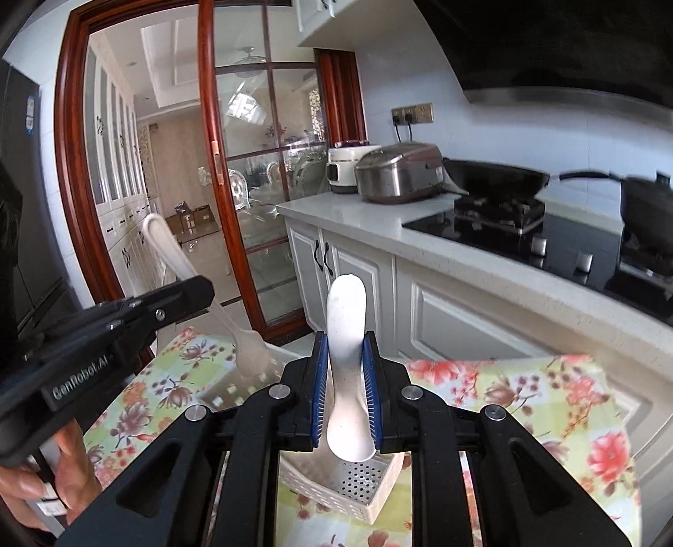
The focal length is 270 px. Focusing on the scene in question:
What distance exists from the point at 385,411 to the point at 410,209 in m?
0.84

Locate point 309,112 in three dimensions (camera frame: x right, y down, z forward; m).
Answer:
(-0.161, -0.919, 1.344)

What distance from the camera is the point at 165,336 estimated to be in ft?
5.76

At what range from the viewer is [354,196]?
1166 millimetres

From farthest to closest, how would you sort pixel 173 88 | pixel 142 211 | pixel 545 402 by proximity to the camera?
pixel 173 88 > pixel 142 211 > pixel 545 402

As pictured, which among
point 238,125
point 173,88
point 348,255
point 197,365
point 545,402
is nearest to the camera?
point 545,402

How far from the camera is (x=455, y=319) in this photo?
0.55 meters

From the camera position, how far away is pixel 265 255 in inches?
58.13

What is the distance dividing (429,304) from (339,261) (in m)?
0.40

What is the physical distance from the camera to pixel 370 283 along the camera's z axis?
31.91 inches

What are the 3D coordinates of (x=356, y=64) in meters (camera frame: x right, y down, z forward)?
(0.109, -1.205, 1.216)

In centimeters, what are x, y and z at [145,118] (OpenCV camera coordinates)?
(-338.5, -272.6, 328.7)

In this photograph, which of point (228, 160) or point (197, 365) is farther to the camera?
point (228, 160)

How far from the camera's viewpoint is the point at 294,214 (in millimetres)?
1089

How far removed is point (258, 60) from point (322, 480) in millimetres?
1647

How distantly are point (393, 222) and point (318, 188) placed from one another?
93.9 cm

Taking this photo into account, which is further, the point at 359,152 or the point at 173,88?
the point at 173,88

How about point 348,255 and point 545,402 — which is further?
point 348,255

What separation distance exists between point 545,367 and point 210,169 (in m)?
1.42

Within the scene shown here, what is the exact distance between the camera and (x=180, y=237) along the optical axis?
453.2 cm

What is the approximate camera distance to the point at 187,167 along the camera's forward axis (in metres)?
4.73

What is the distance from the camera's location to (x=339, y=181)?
1199 mm

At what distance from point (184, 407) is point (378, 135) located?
4.755 feet
